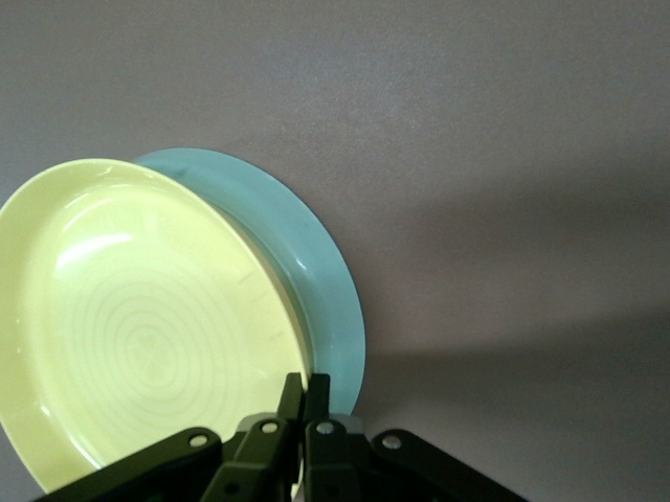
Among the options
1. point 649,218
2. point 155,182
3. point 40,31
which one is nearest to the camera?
point 649,218

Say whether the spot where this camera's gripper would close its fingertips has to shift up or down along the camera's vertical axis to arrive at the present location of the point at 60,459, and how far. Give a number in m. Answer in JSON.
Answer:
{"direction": "down", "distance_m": 0.048}

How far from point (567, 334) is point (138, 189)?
18.6cm

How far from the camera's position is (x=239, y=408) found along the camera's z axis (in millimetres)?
185

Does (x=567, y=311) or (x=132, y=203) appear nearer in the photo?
(x=567, y=311)

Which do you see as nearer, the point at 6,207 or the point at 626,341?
the point at 626,341

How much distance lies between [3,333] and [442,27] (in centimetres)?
25.2

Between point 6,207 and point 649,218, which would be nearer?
point 649,218

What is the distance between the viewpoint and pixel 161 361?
0.196 metres

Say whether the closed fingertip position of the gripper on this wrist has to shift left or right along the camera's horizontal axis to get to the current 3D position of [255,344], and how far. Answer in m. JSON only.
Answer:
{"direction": "left", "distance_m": 0.025}

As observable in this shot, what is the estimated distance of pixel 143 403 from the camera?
0.204m

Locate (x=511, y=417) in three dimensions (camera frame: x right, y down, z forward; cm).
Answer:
(7.2, 6.8, 16.6)

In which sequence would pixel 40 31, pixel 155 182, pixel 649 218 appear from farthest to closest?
pixel 40 31
pixel 155 182
pixel 649 218

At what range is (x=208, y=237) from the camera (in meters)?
0.172

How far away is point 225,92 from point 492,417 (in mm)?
182

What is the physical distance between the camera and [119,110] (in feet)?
0.657

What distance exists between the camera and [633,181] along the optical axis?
0.137m

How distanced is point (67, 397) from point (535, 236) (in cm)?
24.3

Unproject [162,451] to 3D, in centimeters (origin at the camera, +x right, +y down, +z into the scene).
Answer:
(-4.6, 5.2, 10.6)

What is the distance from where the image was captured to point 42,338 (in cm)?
21.4

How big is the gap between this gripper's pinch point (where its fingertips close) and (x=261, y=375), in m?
0.027

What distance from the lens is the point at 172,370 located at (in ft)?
0.639

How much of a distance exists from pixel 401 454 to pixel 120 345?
0.159 metres

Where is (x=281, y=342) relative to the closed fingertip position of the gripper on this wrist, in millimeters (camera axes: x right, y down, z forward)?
(-13, -22, 7)

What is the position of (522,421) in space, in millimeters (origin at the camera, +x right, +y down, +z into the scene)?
(76, 69, 164)

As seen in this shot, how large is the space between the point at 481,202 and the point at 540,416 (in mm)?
90

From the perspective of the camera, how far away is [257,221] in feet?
0.596
